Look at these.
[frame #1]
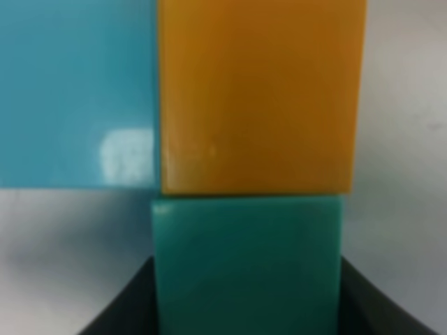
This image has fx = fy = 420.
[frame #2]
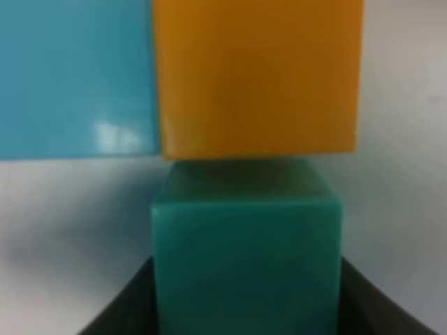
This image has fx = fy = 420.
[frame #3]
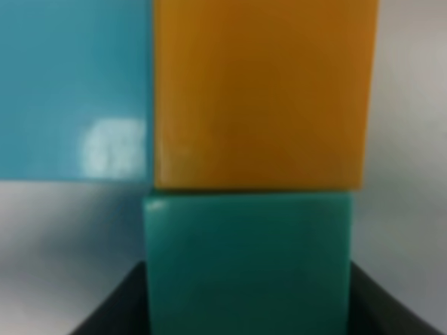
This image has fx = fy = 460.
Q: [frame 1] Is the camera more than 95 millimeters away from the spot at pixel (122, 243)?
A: Yes.
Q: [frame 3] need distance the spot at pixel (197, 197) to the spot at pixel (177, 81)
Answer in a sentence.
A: Between the spot at pixel (197, 197) and the spot at pixel (177, 81), the distance is 23 millimeters.
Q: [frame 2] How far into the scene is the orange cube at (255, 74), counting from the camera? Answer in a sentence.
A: From the lens, the orange cube at (255, 74) is about 79 millimeters away.
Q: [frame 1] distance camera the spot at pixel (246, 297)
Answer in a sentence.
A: The distance between the lens and the spot at pixel (246, 297) is 89 millimeters.
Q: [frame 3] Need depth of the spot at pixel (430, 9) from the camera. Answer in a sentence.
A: The camera's distance to the spot at pixel (430, 9) comes out to 123 millimeters.
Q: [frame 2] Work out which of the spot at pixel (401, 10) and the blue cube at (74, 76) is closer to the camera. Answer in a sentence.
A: For the spot at pixel (401, 10) versus the blue cube at (74, 76), closer to the camera is the blue cube at (74, 76).
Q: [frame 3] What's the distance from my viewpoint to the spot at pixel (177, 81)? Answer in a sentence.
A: The estimated depth of the spot at pixel (177, 81) from the camera is 87 millimeters.
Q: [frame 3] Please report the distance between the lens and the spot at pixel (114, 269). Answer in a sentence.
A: The distance between the lens and the spot at pixel (114, 269) is 129 millimeters.
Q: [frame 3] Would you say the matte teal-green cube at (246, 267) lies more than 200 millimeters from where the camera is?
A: No.
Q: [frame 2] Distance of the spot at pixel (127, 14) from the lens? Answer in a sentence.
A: Looking through the camera, the spot at pixel (127, 14) is about 82 millimeters away.
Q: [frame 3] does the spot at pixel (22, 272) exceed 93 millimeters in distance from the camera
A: Yes.
